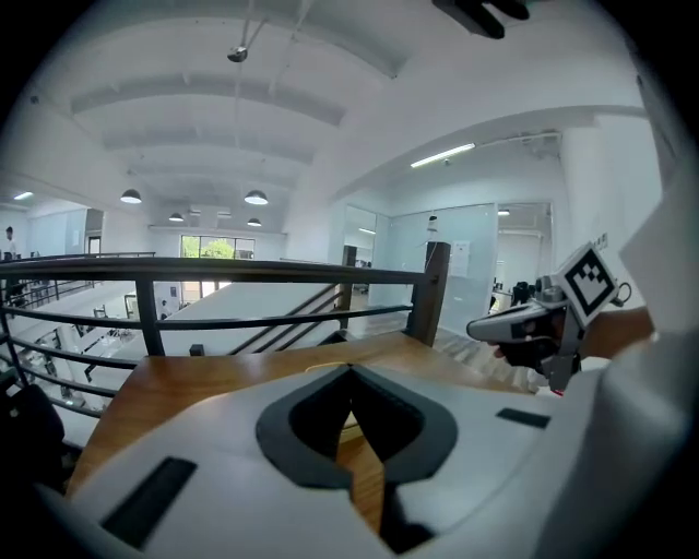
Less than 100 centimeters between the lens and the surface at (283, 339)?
No.
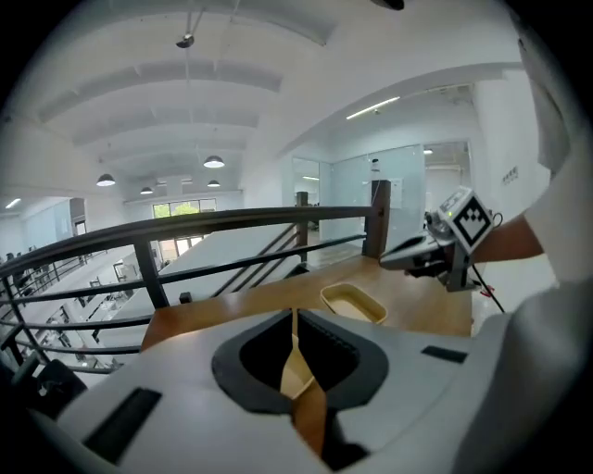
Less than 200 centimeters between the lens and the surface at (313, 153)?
No.
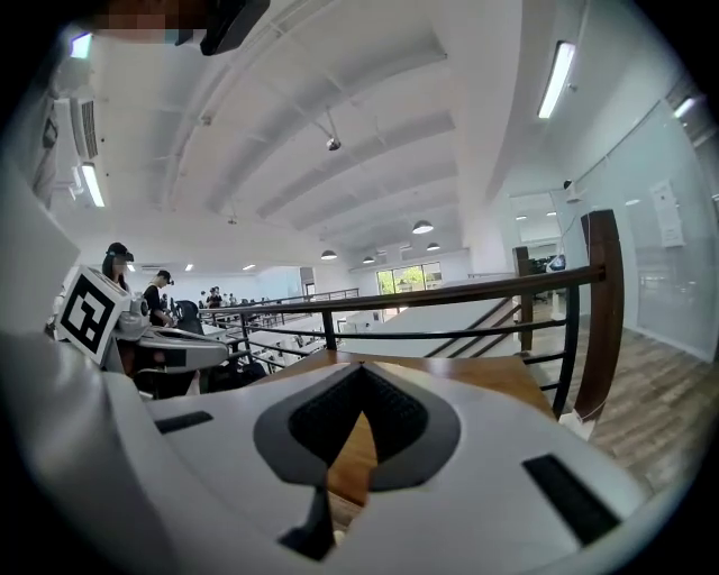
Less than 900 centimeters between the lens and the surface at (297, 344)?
Yes.
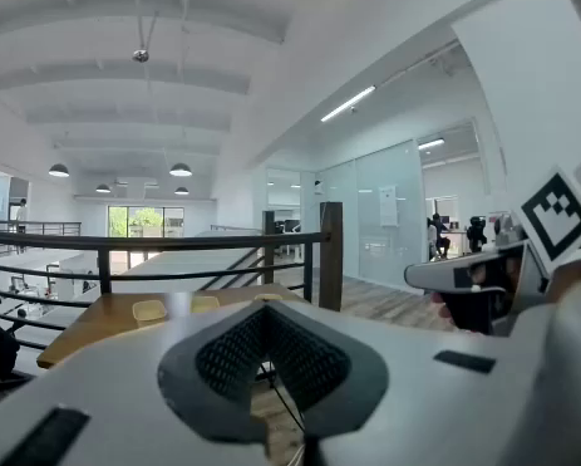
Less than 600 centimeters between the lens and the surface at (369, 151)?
Yes.
